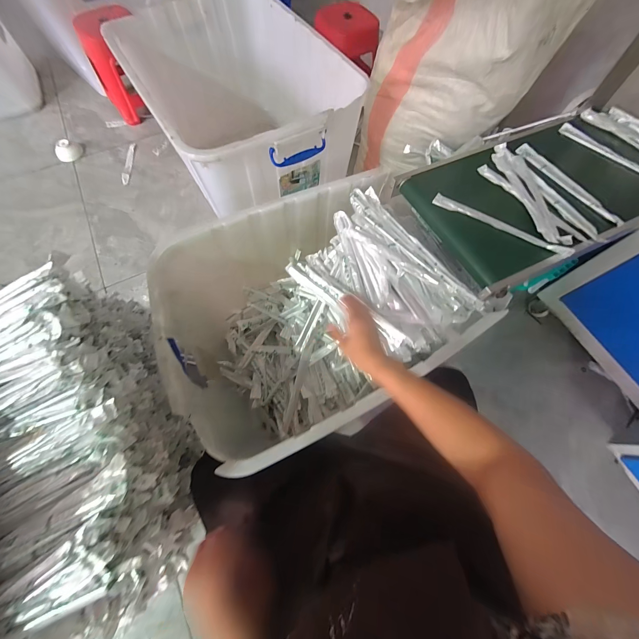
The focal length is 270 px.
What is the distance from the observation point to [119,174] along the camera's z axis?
123.6 centimetres

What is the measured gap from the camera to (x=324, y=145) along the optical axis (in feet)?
2.549

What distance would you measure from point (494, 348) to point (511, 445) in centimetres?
73.6

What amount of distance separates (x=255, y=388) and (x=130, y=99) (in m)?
1.527

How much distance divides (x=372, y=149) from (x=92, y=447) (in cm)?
122.6

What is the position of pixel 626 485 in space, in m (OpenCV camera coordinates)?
(0.879, 0.475, 0.773)

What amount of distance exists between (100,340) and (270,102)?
53.17 inches

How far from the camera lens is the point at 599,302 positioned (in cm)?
77.9

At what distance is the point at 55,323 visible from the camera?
1.392 feet

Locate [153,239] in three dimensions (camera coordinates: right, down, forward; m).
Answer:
(-0.735, -0.355, 1.193)

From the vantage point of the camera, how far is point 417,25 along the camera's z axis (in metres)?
0.769

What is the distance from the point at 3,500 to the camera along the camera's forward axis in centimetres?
36.0

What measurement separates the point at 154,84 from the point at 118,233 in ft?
1.920

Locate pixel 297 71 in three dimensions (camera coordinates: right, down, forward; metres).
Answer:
(-0.084, -0.936, 1.016)

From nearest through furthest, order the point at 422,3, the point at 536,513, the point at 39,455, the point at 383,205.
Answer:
the point at 536,513 → the point at 39,455 → the point at 383,205 → the point at 422,3

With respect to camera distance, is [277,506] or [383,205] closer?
[277,506]

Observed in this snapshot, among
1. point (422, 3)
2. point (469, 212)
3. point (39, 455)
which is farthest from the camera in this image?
point (422, 3)

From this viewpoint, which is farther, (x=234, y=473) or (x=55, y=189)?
(x=55, y=189)

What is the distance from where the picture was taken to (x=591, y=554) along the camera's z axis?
0.184 metres

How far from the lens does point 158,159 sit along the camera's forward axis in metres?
1.284

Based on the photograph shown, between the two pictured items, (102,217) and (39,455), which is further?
(102,217)

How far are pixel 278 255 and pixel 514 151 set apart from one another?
0.665 m

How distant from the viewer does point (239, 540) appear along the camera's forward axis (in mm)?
403
